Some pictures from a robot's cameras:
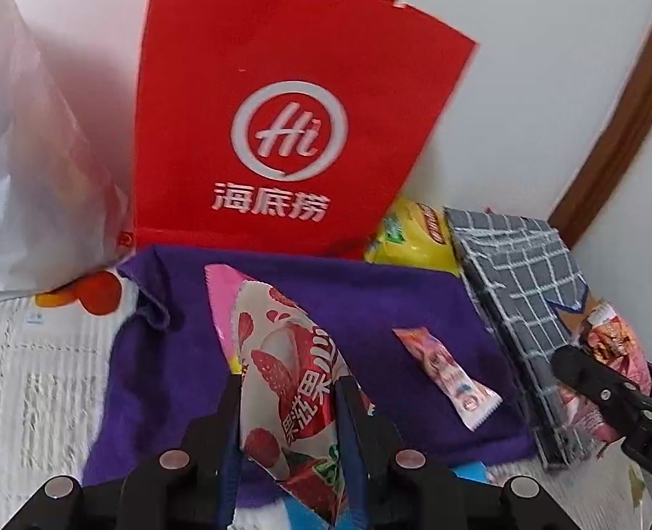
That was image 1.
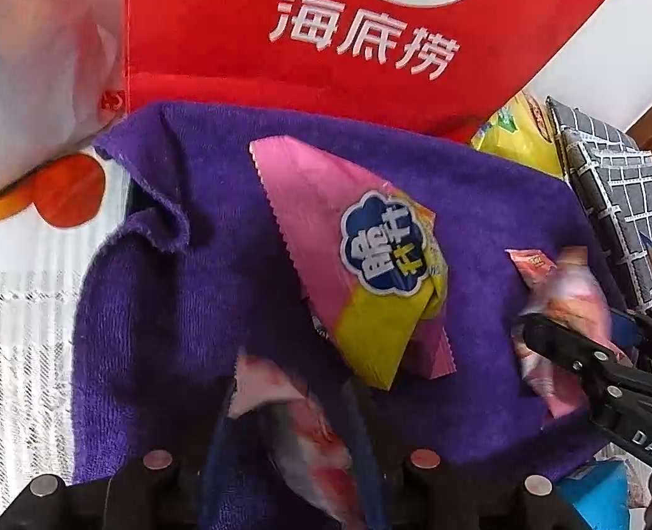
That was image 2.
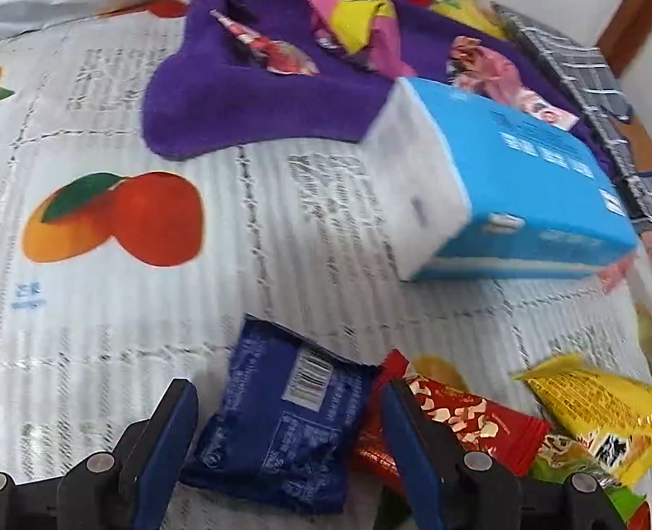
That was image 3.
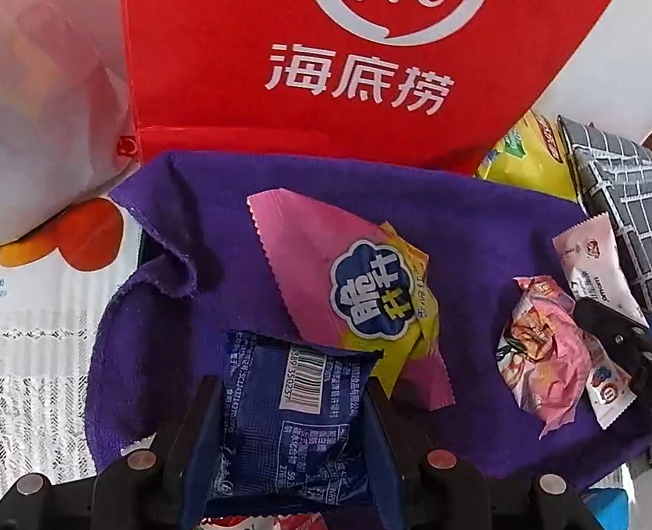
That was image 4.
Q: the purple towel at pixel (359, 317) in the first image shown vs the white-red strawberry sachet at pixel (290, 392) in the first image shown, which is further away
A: purple towel
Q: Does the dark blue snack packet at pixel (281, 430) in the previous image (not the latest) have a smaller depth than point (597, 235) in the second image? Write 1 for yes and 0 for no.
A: 1
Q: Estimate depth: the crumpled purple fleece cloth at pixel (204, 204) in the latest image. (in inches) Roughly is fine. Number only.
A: 8
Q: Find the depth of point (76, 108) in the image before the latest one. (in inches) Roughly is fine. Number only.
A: 7
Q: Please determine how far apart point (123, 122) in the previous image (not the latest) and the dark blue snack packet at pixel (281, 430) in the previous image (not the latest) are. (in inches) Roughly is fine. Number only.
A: 7
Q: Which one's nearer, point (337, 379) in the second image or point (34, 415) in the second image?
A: point (34, 415) in the second image
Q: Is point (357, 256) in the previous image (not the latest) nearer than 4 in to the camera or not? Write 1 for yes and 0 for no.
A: 0
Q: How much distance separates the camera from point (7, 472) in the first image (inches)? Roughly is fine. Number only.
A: 6
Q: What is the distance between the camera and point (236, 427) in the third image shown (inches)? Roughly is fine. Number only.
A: 4
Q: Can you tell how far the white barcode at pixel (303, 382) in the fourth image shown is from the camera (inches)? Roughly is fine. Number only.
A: 4
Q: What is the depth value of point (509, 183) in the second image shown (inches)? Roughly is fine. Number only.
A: 10
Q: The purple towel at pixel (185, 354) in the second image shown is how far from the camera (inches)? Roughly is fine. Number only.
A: 6
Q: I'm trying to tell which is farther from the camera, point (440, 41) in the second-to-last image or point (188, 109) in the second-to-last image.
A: point (440, 41) in the second-to-last image
